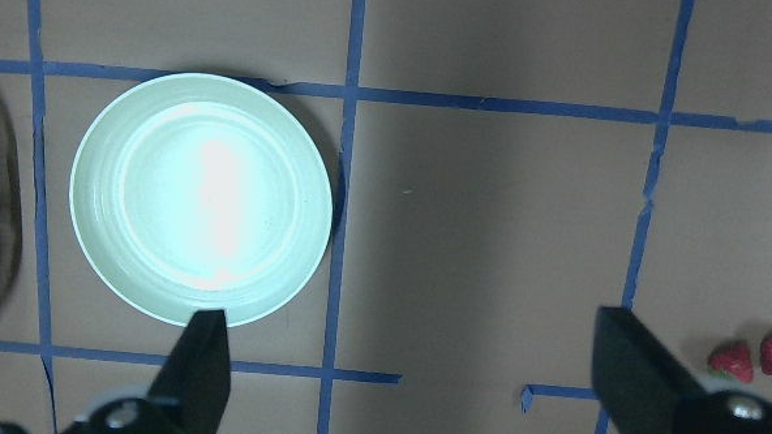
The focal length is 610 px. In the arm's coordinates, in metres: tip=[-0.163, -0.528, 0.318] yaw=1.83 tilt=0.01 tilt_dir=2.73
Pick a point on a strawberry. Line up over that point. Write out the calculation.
Strawberry: pixel (729, 360)
Going straight down, the gripper lands at: (386, 149)
Offset right in the picture: about 0.275 m
Offset up in the picture: about -0.177 m
Picture right, in the arm's axes = (cos(yaw), sin(yaw)) = (cos(1.83), sin(1.83)) = (-0.256, 0.967)
Picture up, in the arm's axes = (-sin(yaw), cos(yaw)) = (-0.967, -0.256)
Move = offset right * picture right + offset up * picture up = 0.275 * (-0.256, 0.967) + (-0.177) * (-0.967, -0.256) = (0.101, 0.311) m
Target = tip + move = (-0.163, -0.528) + (0.101, 0.311) = (-0.062, -0.217) m
Length of the move = sqrt(0.101^2 + 0.311^2) = 0.327 m
Already lined up (within 0.02 m)? 0.327 >= 0.02, so no
